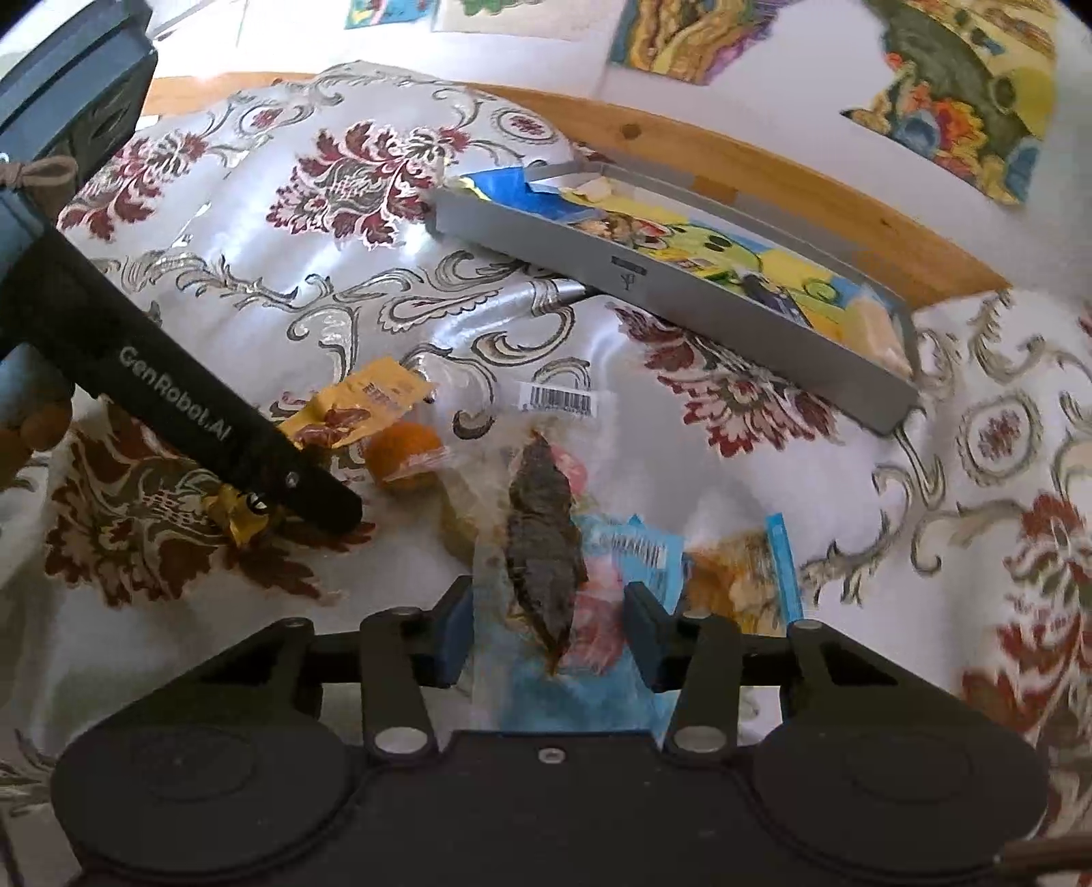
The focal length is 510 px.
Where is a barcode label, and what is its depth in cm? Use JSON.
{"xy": [536, 398], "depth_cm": 24.8}
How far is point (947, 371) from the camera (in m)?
0.271
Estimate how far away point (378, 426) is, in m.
0.181
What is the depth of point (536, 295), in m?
0.297
